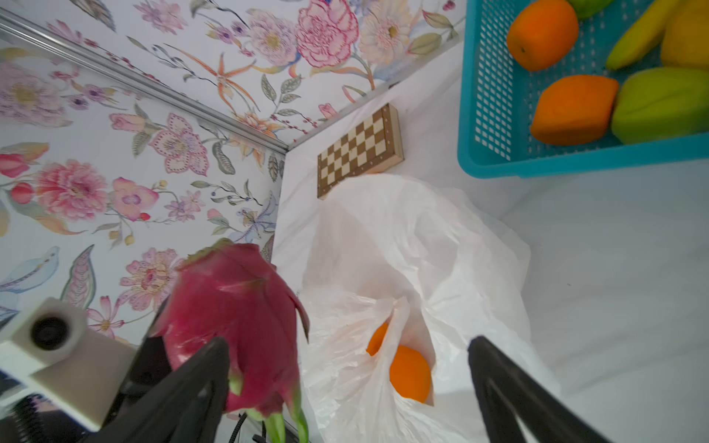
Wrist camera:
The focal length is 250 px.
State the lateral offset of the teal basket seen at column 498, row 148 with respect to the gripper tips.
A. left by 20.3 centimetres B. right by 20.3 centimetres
B

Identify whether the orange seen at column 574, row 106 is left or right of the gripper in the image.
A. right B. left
A

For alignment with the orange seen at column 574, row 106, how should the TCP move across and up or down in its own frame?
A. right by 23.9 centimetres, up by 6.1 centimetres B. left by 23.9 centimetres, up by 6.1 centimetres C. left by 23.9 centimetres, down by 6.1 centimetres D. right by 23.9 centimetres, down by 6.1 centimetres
A

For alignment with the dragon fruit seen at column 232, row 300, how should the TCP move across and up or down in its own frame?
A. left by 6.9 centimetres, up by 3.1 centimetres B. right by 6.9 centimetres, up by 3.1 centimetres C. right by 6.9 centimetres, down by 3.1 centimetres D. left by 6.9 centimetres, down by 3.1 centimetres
D

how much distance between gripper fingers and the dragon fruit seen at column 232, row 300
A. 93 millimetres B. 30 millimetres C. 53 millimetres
A

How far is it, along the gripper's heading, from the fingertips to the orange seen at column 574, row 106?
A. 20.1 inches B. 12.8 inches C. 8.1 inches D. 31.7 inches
C

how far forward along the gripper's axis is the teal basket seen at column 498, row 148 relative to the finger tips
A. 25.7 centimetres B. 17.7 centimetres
A

